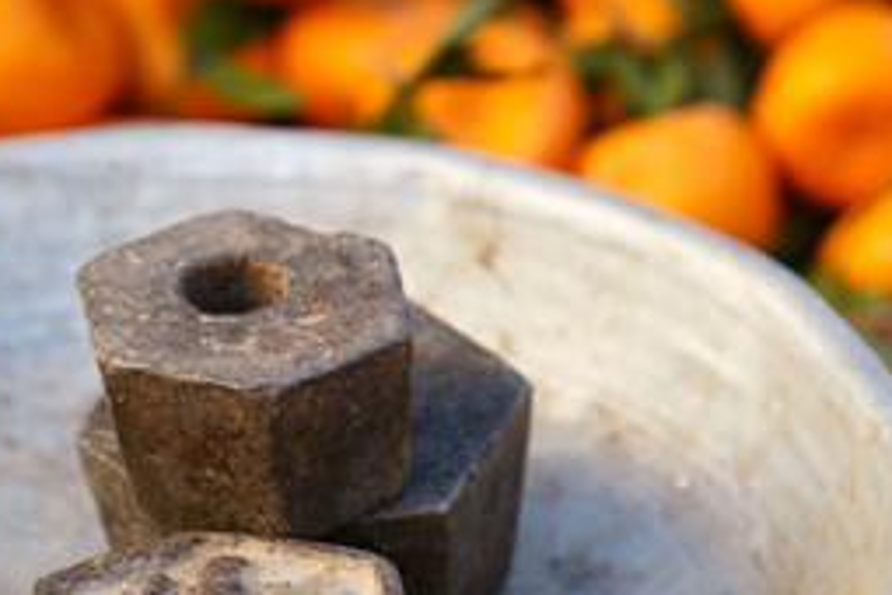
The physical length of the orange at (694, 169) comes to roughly six centimetres.
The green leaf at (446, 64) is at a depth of ninety-six centimetres.
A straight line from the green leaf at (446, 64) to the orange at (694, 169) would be ten centimetres long.
